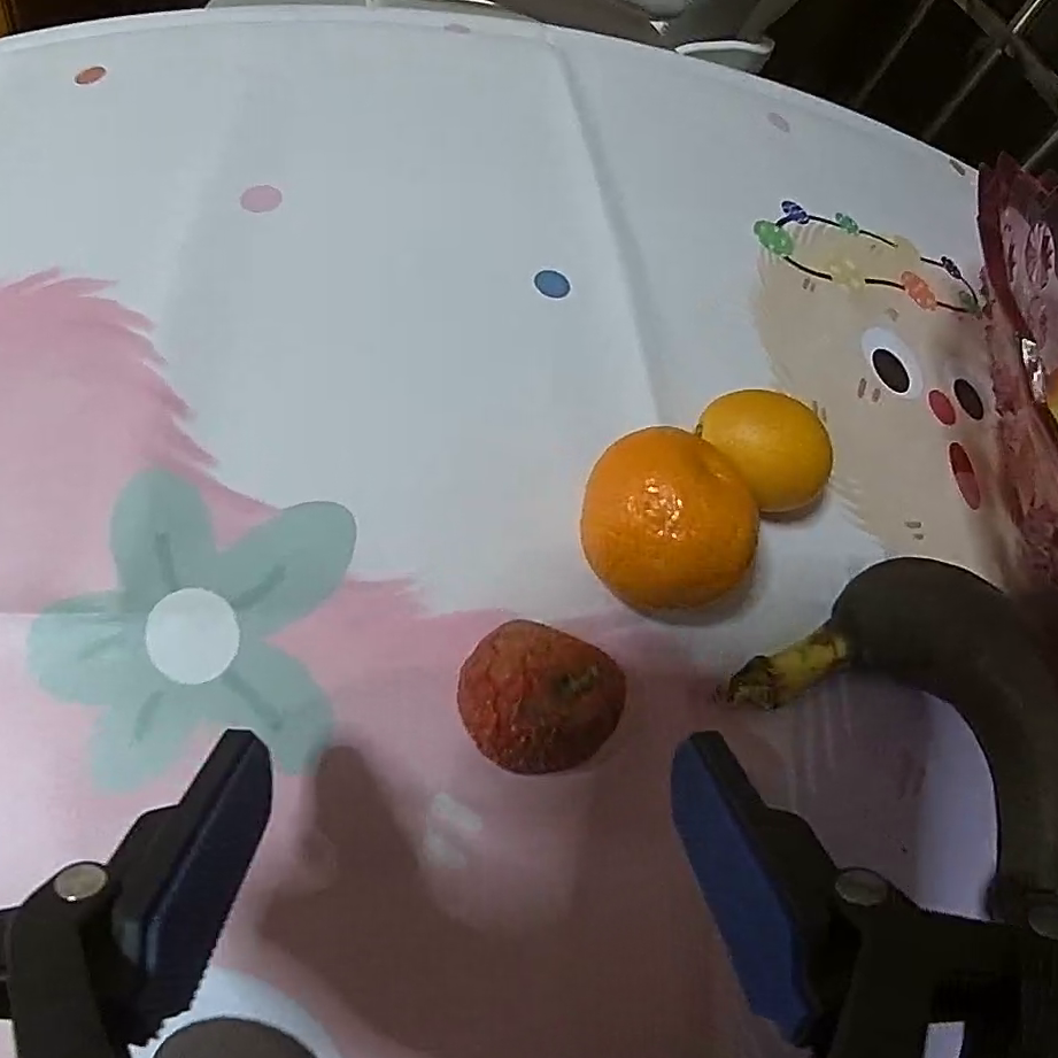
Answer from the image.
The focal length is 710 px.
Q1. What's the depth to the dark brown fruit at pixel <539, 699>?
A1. Close to 13 cm.

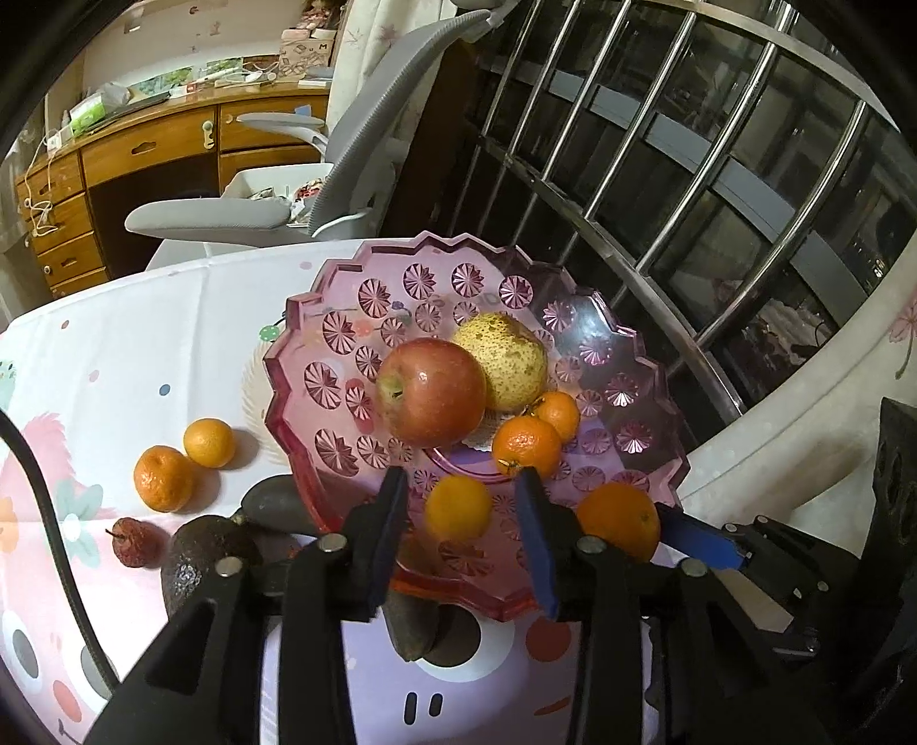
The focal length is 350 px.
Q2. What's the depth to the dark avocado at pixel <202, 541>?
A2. Close to 12 cm.

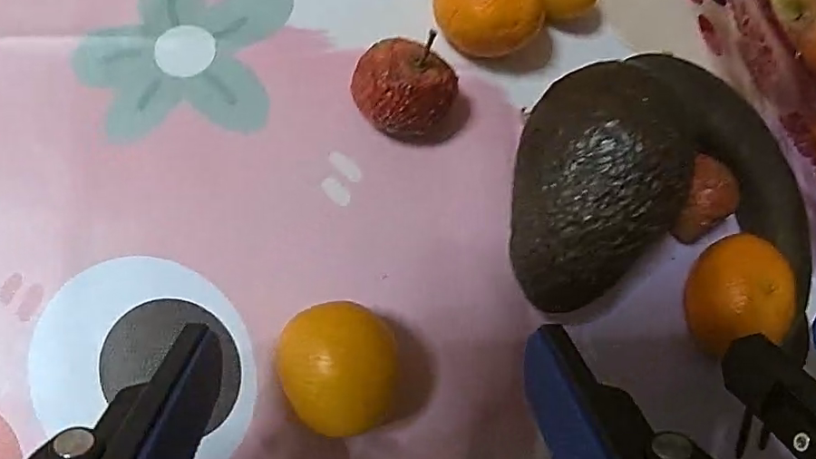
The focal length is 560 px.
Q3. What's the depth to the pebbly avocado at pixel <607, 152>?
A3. Close to 14 cm.

